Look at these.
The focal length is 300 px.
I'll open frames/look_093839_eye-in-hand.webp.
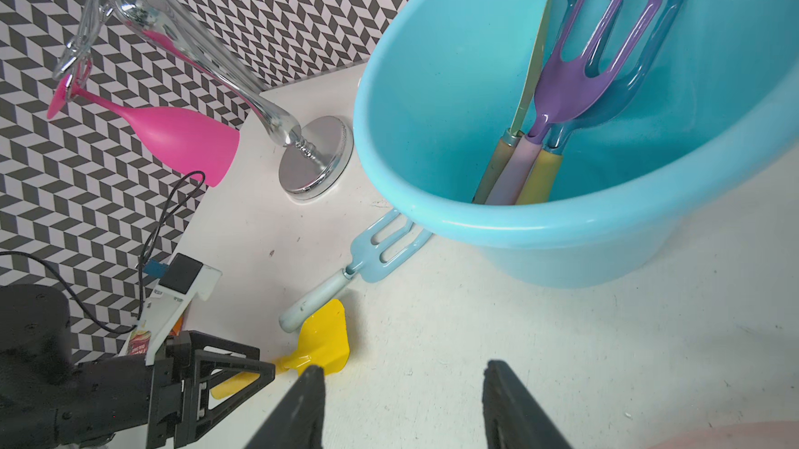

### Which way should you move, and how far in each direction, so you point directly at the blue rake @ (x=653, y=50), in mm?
157 right, 81 up

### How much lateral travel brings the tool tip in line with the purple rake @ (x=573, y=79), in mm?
128 right

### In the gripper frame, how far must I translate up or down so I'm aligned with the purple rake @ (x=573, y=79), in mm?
62 up

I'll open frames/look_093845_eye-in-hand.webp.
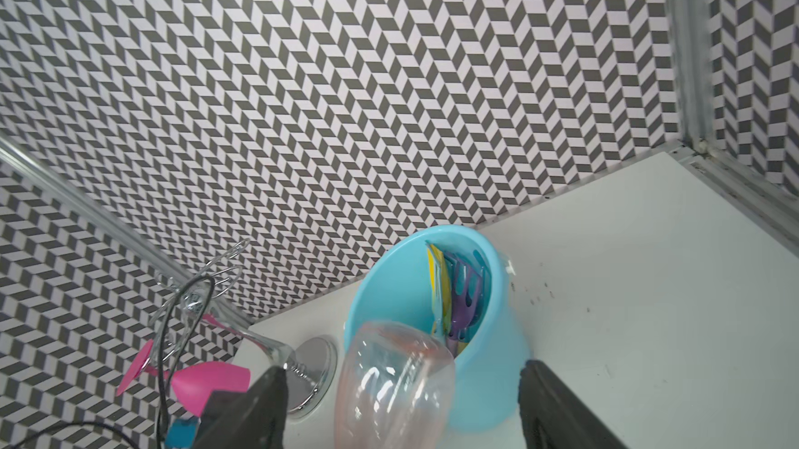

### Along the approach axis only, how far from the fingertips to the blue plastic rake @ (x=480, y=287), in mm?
244

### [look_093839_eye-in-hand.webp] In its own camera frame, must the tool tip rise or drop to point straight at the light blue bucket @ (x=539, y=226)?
up

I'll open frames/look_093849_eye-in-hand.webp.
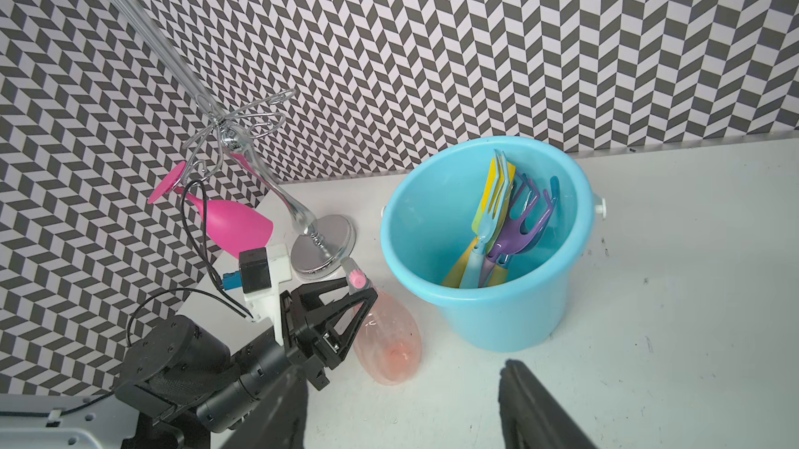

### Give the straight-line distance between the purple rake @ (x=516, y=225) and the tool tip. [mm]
315

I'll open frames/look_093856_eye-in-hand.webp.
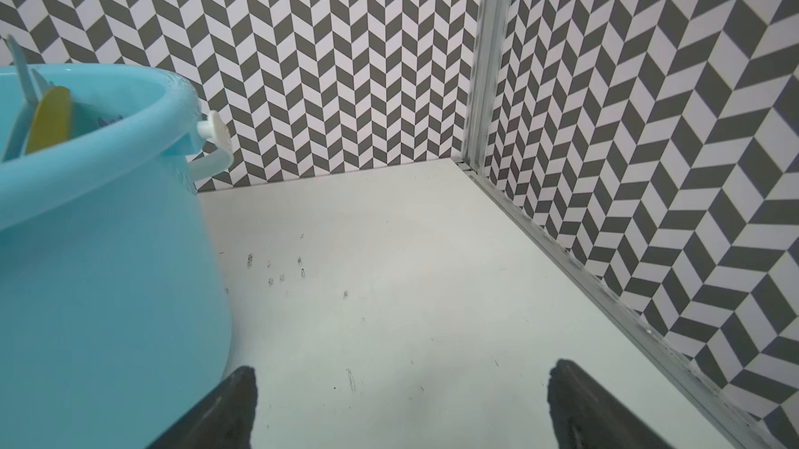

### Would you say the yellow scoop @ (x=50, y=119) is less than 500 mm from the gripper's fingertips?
yes

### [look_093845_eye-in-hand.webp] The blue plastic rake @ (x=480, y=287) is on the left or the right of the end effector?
right

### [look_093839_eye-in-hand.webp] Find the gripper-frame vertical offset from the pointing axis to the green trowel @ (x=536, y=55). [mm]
76 up

